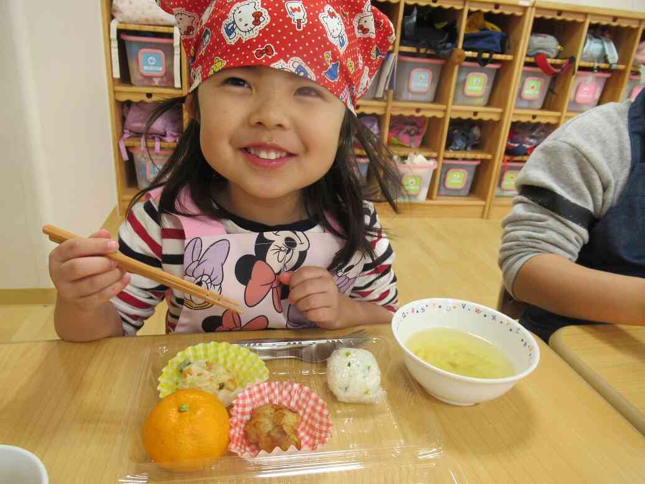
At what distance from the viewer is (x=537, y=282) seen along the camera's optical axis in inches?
33.9

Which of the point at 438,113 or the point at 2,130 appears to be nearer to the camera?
the point at 2,130

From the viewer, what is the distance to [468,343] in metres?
0.68

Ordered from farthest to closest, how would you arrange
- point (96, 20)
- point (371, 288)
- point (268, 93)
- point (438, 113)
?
point (438, 113) → point (96, 20) → point (371, 288) → point (268, 93)

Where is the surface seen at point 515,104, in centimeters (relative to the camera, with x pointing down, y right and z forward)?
(-95, 133, 310)

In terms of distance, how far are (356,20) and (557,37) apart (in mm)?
3044

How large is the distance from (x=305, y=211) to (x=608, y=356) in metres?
0.59

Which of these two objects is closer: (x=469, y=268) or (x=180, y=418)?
(x=180, y=418)

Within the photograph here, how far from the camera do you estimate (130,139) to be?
8.84ft

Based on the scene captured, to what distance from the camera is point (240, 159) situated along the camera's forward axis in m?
0.70

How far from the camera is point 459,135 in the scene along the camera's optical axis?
10.5ft

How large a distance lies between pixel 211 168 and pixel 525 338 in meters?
0.66

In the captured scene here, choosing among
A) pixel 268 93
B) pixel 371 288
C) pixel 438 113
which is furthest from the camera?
pixel 438 113

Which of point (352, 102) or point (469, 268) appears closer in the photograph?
point (352, 102)

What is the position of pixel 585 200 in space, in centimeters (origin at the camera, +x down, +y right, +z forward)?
(-8, 53, 90)

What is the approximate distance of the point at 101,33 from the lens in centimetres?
246

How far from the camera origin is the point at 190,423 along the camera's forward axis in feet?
1.58

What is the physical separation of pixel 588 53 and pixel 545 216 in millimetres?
2788

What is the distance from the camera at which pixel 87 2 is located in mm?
2258

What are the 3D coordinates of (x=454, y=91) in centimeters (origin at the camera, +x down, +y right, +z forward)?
(-101, 89, 302)

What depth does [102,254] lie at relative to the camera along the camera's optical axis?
58 cm

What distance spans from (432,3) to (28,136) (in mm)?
2299

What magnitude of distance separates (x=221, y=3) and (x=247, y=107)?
17 cm
